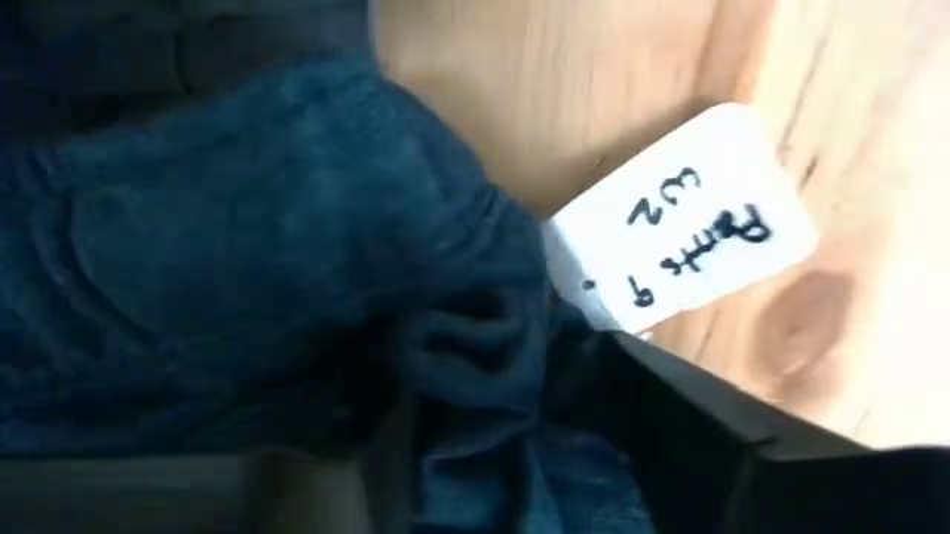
in-plane offset from the tool axis to the cloth at (272, 257): Left: 1.8 in, up: 1.1 in.
